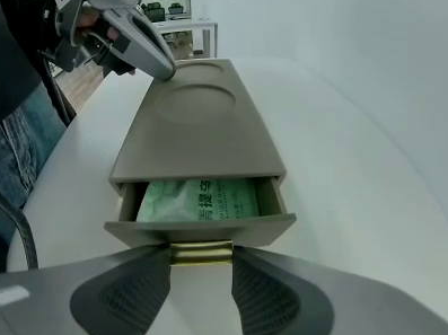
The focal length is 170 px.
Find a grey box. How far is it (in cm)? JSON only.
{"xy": [198, 125], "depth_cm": 14.2}
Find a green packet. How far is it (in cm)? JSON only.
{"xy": [200, 200], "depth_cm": 11.6}
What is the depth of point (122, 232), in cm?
10.5
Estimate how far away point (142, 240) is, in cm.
11.0
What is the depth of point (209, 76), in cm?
21.2
